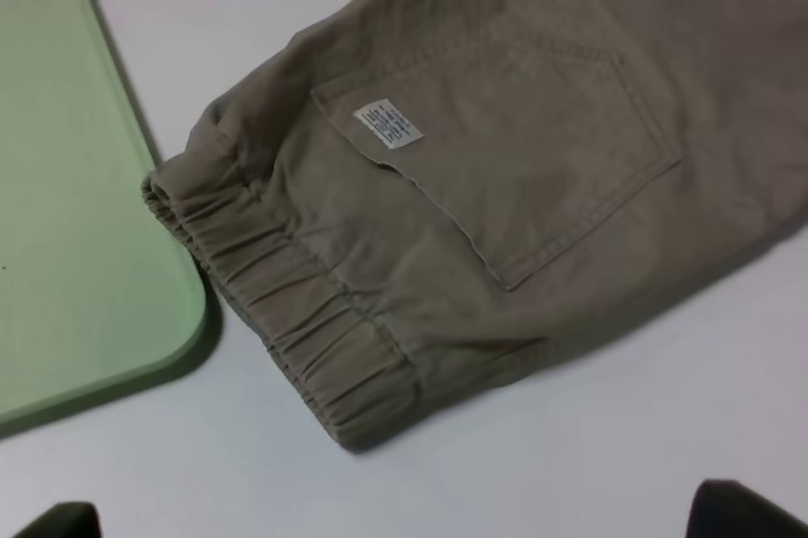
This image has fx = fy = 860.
Q1. Can you estimate how far the waistband at (x=283, y=305) is from the tray at (x=13, y=213) (cm)? Roughly is fine. Answer in a sentence.
A1. The waistband at (x=283, y=305) lies at a distance from the tray at (x=13, y=213) of about 16 centimeters.

Q2. In the real world, how long is the waistband at (x=283, y=305) (cm)? Roughly is fine. Answer in a sentence.
A2. The estimate for the length of the waistband at (x=283, y=305) is 16 centimeters.

Q3. Where along the depth axis is the waistband at (x=283, y=305), counting from the camera (cm)? Roughly is fine. Answer in a sentence.
A3. The camera is separated from the waistband at (x=283, y=305) by 38 centimeters.

